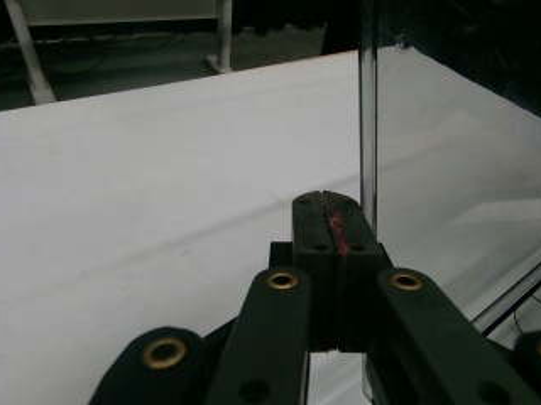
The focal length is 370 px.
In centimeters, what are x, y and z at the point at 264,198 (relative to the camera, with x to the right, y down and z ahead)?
(-0.4, -0.3, 24.3)

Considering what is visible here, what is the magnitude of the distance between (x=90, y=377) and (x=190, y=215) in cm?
9.9

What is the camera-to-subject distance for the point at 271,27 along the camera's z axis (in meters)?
2.108

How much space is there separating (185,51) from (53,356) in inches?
74.08

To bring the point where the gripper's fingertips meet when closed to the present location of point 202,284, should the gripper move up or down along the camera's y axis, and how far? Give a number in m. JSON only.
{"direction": "down", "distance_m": 0.035}

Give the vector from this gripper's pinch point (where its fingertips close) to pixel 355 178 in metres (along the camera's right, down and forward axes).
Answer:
(0.049, -0.026, 0.157)

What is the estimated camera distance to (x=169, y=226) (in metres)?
0.217

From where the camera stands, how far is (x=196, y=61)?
5.799 ft

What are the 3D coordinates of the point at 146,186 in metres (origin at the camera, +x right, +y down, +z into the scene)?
(-0.079, -0.010, 0.237)

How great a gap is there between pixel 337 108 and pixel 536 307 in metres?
0.220

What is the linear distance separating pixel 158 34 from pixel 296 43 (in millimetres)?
757

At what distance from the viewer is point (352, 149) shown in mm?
295

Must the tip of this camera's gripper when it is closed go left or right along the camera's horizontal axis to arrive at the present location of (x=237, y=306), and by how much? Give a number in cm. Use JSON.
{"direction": "left", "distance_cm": 3.1}

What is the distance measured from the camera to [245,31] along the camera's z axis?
2115mm

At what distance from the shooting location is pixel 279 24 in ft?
6.911

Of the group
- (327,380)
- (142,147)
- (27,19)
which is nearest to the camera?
(327,380)

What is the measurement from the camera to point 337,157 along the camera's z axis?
0.936 ft

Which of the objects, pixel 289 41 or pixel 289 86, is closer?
pixel 289 86

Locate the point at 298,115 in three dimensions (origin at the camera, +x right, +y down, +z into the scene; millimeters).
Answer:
(25, -76, 320)

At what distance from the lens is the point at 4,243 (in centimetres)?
19.6

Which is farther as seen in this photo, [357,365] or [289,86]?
[289,86]

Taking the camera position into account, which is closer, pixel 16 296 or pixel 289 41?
pixel 16 296

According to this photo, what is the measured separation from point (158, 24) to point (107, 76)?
0.417m

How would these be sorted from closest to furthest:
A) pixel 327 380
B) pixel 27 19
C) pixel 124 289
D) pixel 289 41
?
pixel 327 380
pixel 124 289
pixel 27 19
pixel 289 41

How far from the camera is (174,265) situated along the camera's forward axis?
0.199 metres

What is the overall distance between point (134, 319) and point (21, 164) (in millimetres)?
138

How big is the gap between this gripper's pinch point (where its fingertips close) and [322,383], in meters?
0.091
